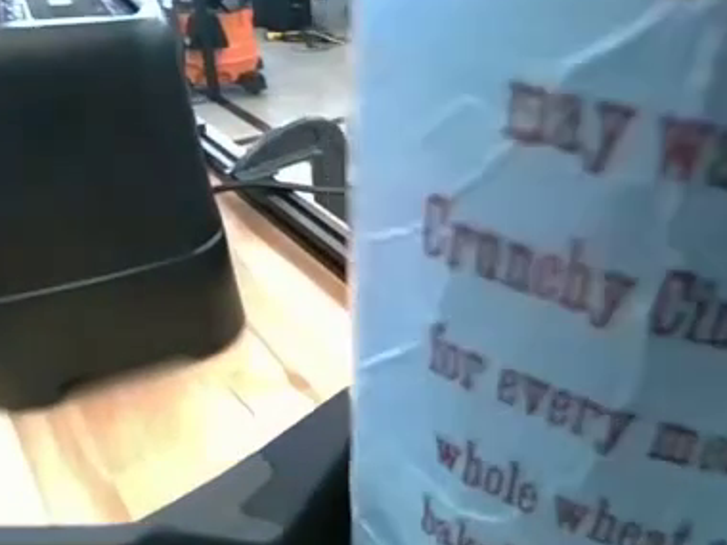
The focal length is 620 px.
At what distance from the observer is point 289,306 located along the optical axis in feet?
1.217

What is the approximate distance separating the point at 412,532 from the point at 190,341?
0.271 metres

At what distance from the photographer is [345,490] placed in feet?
0.247

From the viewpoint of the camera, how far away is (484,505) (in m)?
0.059

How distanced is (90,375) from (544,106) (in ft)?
0.999

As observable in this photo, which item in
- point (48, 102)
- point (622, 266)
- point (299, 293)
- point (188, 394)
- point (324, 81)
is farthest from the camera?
point (324, 81)

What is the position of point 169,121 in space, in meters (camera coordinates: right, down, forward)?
(-0.081, -0.064, 0.277)

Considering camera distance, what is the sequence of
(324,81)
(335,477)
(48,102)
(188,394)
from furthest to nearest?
(324,81) > (188,394) > (48,102) > (335,477)

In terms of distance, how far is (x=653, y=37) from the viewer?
0.040 metres

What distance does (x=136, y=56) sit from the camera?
25.9 centimetres

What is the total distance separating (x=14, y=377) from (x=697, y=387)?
309 millimetres

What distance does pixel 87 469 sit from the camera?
0.275 meters

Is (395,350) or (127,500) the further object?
(127,500)

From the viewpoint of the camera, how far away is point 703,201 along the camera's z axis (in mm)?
41

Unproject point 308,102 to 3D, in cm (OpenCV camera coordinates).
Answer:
(-26.0, -84.9, 318.9)

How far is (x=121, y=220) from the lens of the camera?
282 mm

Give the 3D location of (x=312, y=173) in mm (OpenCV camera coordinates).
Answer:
(-37, -75, 483)

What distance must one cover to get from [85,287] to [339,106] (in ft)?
9.860

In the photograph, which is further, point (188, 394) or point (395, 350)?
point (188, 394)

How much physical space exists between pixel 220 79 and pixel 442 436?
3.418m

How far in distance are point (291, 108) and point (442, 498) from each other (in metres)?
3.192

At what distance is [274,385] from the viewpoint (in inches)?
12.37

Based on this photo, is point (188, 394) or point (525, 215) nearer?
point (525, 215)
